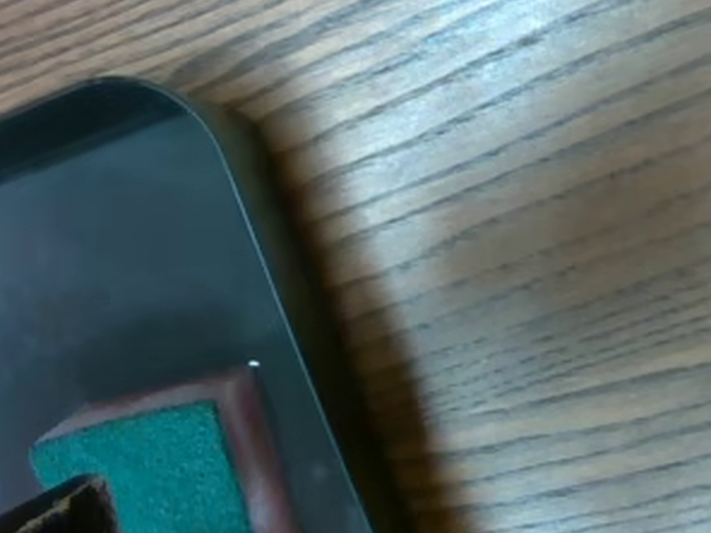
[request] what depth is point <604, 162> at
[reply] 196 mm
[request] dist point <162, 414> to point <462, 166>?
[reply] 100 mm
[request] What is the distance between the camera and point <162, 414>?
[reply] 212 mm
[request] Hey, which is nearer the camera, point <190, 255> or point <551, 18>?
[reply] point <551, 18>
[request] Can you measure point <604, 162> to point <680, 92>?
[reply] 26 mm
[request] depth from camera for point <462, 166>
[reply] 206 mm
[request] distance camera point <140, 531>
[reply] 222 mm
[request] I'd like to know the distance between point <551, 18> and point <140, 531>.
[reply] 173 mm
